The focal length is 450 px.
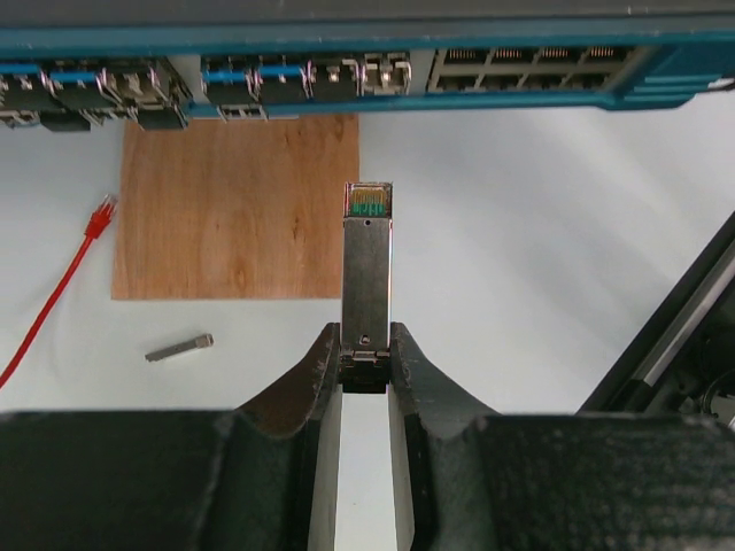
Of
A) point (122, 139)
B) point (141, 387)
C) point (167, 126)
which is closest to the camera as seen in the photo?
point (167, 126)

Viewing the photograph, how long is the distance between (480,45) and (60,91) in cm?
11.4

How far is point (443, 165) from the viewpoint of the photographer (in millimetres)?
438

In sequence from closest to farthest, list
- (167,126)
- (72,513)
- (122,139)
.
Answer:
(72,513)
(167,126)
(122,139)

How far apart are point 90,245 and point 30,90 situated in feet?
1.083

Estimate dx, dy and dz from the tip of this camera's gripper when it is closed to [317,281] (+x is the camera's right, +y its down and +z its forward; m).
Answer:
(-0.047, -0.015, 0.259)

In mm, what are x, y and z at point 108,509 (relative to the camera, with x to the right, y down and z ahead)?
(-18, 16, 30)

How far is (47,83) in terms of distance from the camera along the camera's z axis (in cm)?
12.0

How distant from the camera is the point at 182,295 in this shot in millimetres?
397

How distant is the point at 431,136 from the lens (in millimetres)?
441

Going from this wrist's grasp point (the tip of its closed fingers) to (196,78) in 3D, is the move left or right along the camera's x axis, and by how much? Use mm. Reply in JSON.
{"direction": "left", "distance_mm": 50}

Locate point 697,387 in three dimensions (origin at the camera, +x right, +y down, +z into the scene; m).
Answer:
(0.302, 0.100, 0.411)

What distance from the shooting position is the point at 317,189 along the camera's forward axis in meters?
0.420

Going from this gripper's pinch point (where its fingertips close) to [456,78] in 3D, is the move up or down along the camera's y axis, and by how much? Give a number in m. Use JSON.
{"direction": "up", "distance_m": 0.081}

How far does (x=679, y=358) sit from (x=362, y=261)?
427 mm

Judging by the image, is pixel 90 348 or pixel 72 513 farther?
pixel 90 348

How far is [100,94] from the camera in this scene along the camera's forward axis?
123 millimetres

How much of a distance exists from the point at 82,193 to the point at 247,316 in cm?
19.3

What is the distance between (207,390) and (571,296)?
0.349 metres

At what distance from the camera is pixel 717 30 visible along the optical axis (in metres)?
0.117

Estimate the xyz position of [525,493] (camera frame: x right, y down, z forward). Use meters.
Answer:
(0.011, 0.015, 0.031)

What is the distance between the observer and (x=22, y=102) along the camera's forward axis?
0.125m

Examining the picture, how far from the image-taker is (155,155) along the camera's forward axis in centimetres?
41.3

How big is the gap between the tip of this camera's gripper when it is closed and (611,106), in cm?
11.5

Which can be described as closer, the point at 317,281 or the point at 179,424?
the point at 179,424

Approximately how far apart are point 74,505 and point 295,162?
414mm

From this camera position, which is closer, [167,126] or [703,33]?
[703,33]
